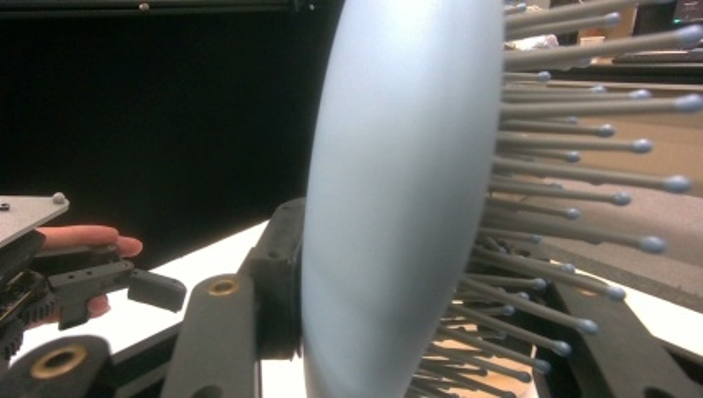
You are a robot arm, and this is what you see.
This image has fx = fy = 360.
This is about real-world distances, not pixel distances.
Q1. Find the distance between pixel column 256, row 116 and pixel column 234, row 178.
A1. 0.238 metres.

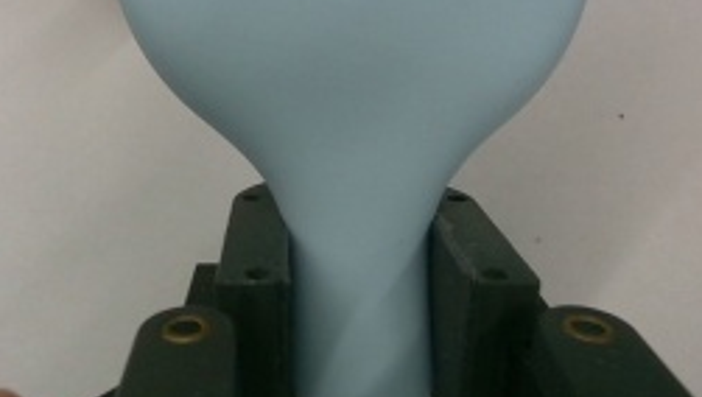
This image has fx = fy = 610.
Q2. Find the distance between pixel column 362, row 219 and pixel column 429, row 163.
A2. 0.012 metres.

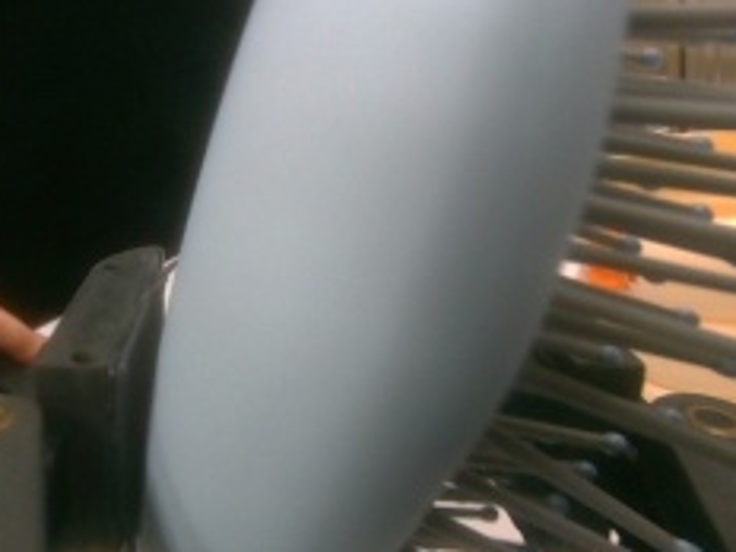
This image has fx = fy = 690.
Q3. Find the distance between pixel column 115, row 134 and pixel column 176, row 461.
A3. 1.254 metres.

